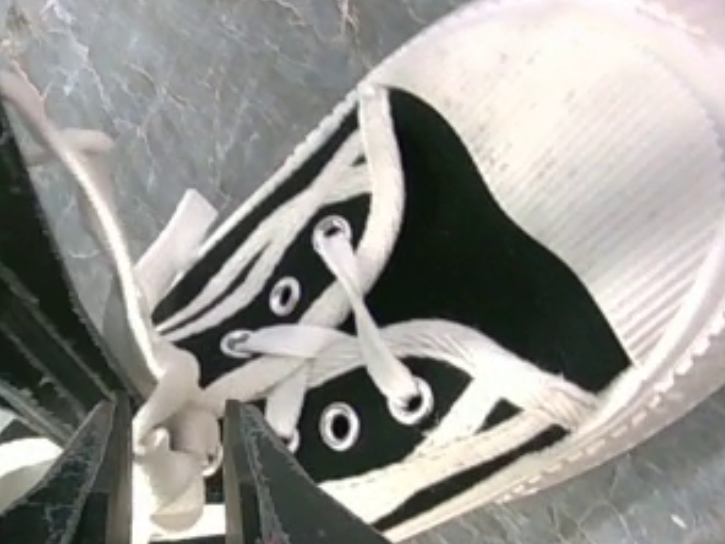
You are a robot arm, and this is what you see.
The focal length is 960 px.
point (x=407, y=165) camera distance: 192 mm
depth at point (x=564, y=74): 173 mm
closer one (point (x=57, y=64), point (x=138, y=309)): point (x=138, y=309)
point (x=471, y=537) vs point (x=689, y=268) nearer: point (x=689, y=268)
